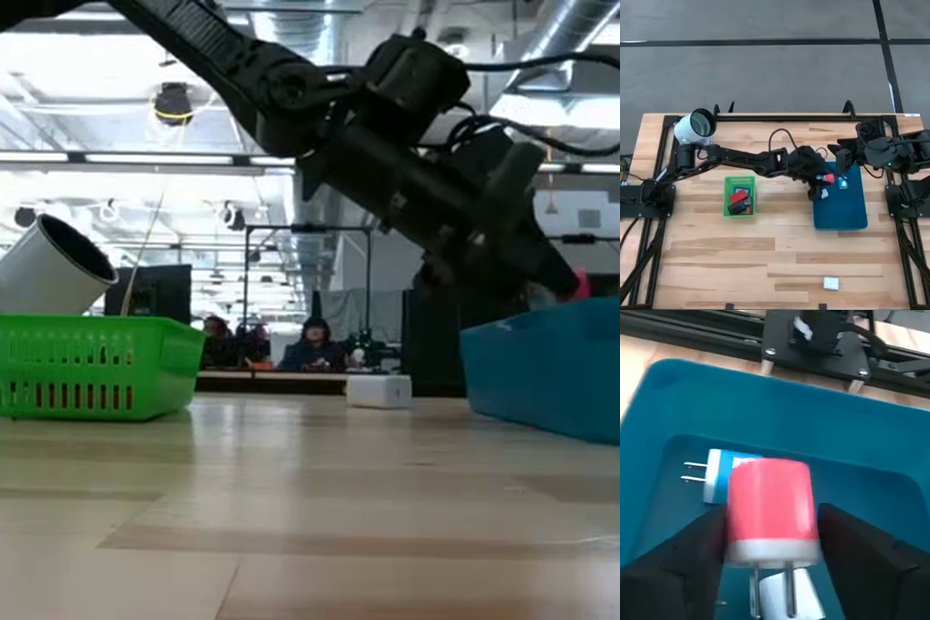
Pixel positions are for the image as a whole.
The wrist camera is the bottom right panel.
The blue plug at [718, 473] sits 3.6 inches from the gripper's fingertips.
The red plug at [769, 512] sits 0.8 inches from the gripper's fingertips.
